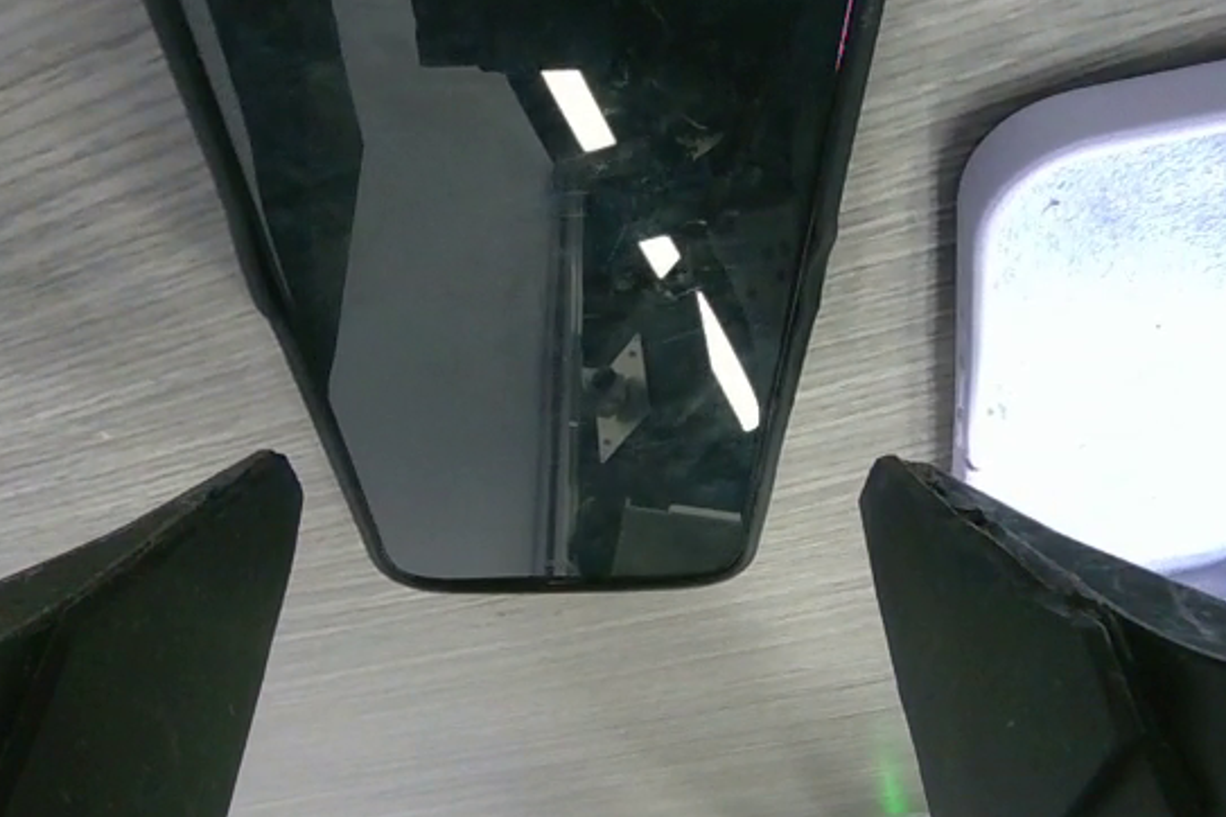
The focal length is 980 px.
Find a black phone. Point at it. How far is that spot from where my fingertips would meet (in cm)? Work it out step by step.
Where the fingertips would meet: at (592, 466), depth: about 14.9 cm
Black phone: at (518, 10), depth: about 10.0 cm
Forward = object depth - fingertip depth = 10.0 - 14.9 = -4.9 cm
Right of the fingertips: about -0.7 cm
Down from the fingertips: about -5.3 cm
Straight-line distance = sqrt(forward^2 + right^2 + down^2) = sqrt((-4.9)^2 + (-0.7)^2 + (-5.3)^2) = 7.3 cm
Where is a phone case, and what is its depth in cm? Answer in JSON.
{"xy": [1215, 359], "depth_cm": 16.3}
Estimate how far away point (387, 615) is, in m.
0.237
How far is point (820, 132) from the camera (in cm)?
11.2
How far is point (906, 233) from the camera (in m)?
0.143
